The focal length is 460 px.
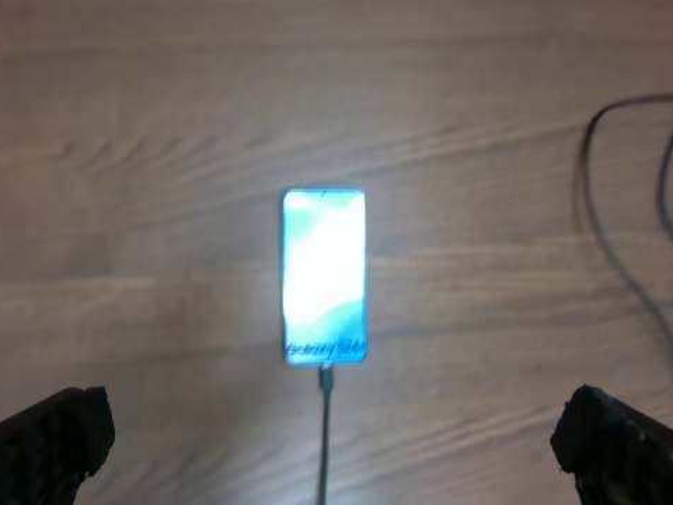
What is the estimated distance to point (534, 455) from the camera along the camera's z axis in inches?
17.46

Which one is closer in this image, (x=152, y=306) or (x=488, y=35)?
(x=152, y=306)

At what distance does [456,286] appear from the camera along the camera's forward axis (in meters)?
0.444

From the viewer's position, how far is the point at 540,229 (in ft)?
1.526

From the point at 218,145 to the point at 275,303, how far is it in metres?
0.155

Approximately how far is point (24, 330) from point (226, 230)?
0.190 metres

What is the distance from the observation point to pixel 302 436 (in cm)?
40.7

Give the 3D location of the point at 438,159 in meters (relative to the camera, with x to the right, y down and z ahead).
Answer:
(0.099, -0.092, 0.452)

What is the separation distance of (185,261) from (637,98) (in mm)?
498

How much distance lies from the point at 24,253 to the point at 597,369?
1.803ft

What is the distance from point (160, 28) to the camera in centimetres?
41.5

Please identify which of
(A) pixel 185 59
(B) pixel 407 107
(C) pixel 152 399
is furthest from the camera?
(B) pixel 407 107

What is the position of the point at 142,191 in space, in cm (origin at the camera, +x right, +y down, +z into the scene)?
(-17.4, -5.5, 40.0)

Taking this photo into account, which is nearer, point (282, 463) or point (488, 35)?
point (282, 463)

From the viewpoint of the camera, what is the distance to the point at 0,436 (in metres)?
0.063

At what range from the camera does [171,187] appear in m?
0.405

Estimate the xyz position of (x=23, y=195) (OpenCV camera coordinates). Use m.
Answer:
(-0.273, -0.049, 0.382)

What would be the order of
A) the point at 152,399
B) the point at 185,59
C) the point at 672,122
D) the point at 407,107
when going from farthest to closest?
1. the point at 672,122
2. the point at 407,107
3. the point at 185,59
4. the point at 152,399

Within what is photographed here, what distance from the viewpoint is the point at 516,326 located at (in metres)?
0.452

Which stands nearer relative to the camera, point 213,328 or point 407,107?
point 213,328

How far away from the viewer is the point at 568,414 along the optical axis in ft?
0.318

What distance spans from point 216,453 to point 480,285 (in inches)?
11.39

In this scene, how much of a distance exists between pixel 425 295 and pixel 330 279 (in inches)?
3.73
